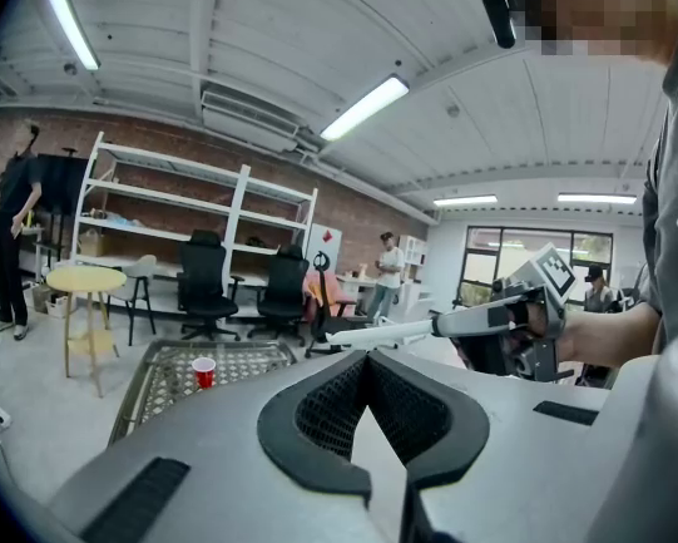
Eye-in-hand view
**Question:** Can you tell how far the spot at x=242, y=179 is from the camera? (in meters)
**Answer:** Roughly 2.094 m

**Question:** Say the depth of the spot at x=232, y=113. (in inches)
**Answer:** Roughly 70.9 in

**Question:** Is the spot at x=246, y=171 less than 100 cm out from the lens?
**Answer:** No

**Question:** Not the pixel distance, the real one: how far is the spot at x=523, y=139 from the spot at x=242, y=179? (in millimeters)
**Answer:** Roughly 3429 mm

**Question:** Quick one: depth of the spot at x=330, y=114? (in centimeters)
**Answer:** Roughly 202.0 cm

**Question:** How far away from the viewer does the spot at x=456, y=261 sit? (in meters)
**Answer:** Roughly 4.345 m

